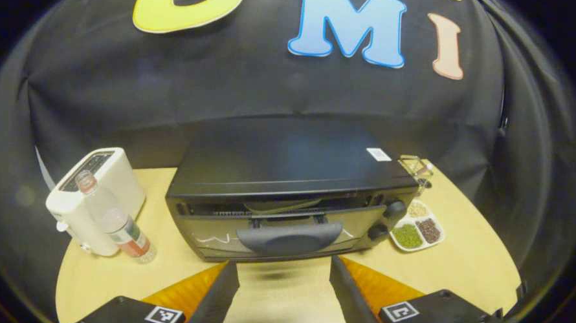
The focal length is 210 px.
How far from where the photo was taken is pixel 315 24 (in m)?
0.428

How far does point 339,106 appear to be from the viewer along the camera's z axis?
22.40 inches

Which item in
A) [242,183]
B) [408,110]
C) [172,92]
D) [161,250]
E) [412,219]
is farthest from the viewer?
[408,110]

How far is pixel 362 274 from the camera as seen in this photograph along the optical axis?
0.113m

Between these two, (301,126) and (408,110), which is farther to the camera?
(408,110)

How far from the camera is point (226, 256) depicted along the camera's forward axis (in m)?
0.279

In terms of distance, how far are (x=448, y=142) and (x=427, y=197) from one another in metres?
0.417

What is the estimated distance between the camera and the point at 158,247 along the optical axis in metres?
0.305

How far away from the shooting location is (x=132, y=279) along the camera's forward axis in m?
0.231

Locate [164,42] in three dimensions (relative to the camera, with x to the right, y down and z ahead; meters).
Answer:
(-0.310, -0.358, 0.379)

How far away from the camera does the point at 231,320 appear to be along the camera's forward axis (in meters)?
0.203

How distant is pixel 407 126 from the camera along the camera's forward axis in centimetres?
63.0

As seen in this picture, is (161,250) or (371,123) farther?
(371,123)

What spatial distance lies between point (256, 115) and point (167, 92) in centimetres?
26.4

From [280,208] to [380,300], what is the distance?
15.7 centimetres

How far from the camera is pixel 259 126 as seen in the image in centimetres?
36.5

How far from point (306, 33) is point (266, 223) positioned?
51.2 centimetres

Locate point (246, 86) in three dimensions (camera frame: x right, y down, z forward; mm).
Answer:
(-106, -225, 501)

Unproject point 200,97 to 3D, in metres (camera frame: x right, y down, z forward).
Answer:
(-0.230, -0.198, 0.496)

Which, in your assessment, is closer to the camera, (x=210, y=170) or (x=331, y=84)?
(x=210, y=170)

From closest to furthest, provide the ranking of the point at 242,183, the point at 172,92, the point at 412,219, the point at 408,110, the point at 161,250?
1. the point at 242,183
2. the point at 161,250
3. the point at 412,219
4. the point at 172,92
5. the point at 408,110

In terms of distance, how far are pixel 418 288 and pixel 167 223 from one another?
519 mm

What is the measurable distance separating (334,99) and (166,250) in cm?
58.6
